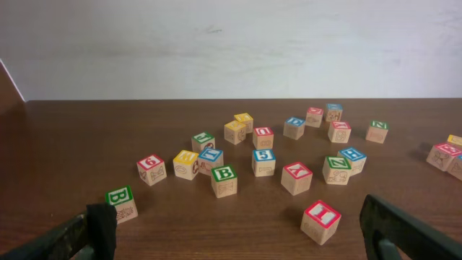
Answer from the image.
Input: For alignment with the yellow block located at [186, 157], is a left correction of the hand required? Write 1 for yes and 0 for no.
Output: 1
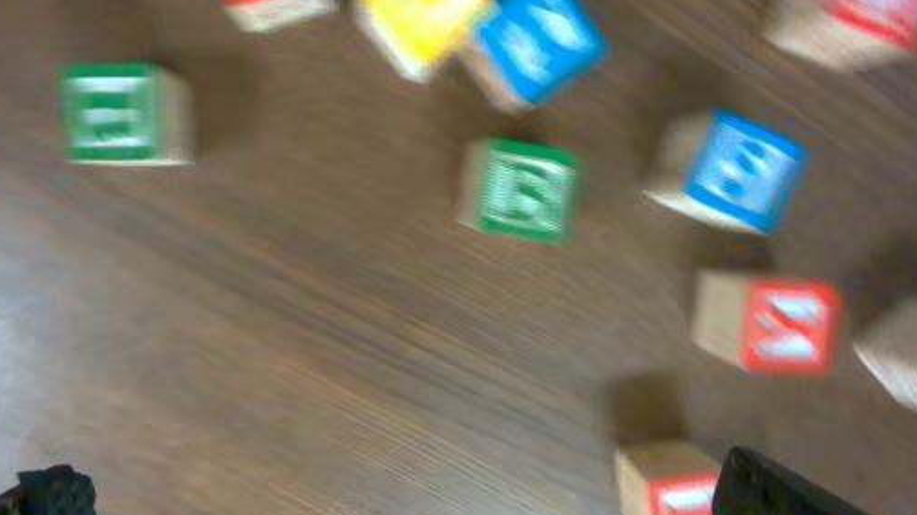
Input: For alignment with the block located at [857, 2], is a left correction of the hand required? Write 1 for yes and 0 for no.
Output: 0
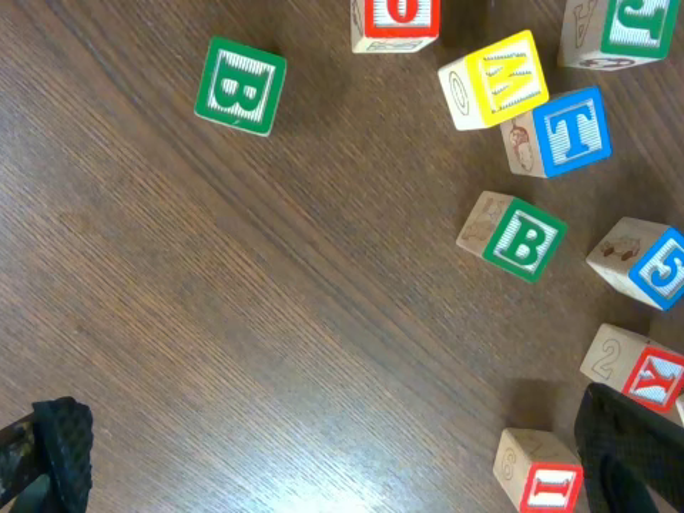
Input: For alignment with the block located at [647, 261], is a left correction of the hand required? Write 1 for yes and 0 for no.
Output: 0
